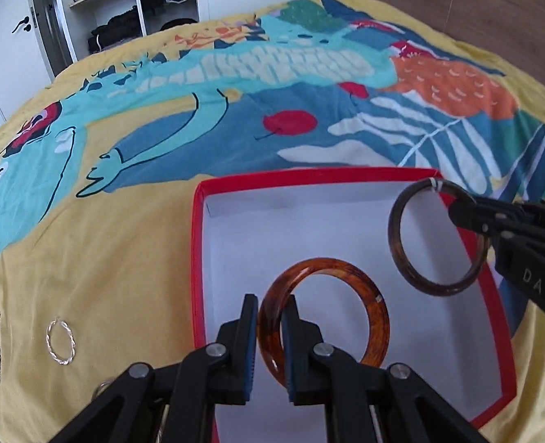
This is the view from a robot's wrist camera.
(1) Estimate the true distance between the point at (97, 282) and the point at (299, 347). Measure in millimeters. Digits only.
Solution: 176
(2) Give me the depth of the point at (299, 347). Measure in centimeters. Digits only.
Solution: 7.7
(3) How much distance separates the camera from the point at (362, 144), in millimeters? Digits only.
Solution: 232
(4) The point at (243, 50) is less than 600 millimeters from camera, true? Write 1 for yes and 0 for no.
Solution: 1
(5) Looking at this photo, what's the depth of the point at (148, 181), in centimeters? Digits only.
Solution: 22.1
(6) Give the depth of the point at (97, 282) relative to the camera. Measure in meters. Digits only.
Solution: 0.164
